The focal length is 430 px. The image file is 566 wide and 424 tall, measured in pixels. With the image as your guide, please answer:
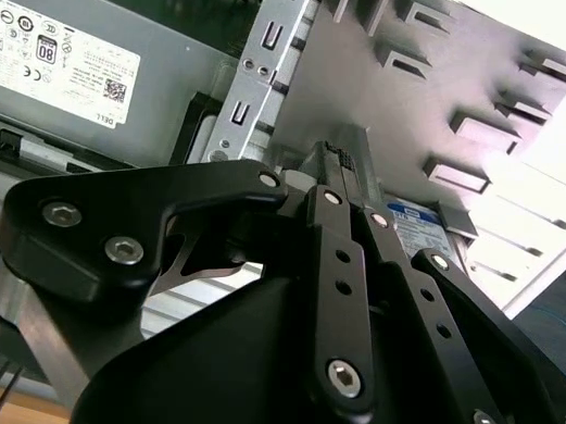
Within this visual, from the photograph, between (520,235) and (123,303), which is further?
(520,235)

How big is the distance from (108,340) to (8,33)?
189 mm

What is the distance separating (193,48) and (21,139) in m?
0.101

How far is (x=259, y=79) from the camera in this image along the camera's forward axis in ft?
0.612

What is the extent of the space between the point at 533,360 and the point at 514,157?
0.329 m

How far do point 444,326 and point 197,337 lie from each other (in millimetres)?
50

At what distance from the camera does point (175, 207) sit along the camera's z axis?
91 mm

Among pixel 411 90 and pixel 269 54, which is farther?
pixel 411 90

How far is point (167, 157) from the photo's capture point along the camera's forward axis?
0.745ft

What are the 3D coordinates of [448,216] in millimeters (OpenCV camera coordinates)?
(152, 4, 391)

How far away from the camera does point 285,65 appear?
35.1 centimetres

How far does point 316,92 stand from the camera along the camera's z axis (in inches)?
14.04

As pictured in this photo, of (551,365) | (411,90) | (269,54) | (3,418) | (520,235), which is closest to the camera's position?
(551,365)

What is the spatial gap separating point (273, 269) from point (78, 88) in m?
0.157

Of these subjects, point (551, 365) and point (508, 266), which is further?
point (508, 266)

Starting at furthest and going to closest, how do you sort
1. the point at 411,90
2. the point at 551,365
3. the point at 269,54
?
the point at 411,90 > the point at 269,54 > the point at 551,365

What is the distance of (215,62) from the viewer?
0.650 ft

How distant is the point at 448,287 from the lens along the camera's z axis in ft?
0.363

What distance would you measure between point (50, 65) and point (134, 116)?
0.144 feet

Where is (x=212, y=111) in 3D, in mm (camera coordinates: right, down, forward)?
(-33, -47, 201)

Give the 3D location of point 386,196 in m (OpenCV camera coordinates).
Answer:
(0.096, -0.015, 0.396)

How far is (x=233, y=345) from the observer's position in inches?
2.83

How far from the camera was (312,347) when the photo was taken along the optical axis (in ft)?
0.223
